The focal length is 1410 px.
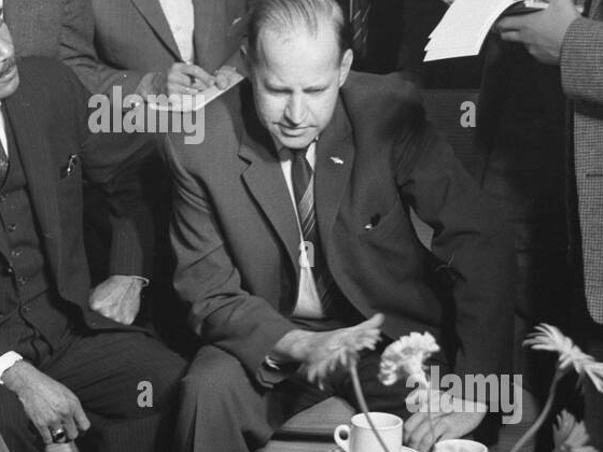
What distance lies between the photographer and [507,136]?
324 centimetres

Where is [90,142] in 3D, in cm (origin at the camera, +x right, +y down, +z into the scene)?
(-48, -19, 319)

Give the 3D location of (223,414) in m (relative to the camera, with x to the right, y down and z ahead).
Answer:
(-0.15, 0.37, 2.80)

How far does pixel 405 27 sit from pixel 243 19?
423 millimetres

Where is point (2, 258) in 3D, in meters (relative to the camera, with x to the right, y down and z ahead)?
(-0.63, 0.07, 2.92)

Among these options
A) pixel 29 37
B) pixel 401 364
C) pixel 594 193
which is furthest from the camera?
pixel 29 37

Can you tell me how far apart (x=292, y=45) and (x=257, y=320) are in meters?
0.55

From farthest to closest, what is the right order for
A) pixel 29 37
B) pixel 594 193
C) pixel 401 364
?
pixel 29 37 > pixel 594 193 > pixel 401 364

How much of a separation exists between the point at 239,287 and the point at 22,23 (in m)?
0.98

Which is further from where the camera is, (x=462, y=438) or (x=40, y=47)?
(x=40, y=47)

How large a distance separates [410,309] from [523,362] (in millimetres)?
372

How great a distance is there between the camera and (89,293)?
3.10m

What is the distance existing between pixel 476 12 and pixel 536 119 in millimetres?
539

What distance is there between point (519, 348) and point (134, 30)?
128 cm

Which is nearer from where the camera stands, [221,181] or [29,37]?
[221,181]

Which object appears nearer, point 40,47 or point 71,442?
point 71,442

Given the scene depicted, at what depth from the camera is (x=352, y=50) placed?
3.73 meters

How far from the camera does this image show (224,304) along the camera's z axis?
290 centimetres

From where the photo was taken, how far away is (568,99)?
294 cm

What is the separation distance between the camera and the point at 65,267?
9.90 ft

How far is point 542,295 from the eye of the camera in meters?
3.23

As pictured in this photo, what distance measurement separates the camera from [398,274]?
2.98 m

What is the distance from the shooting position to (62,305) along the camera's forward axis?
3023 mm
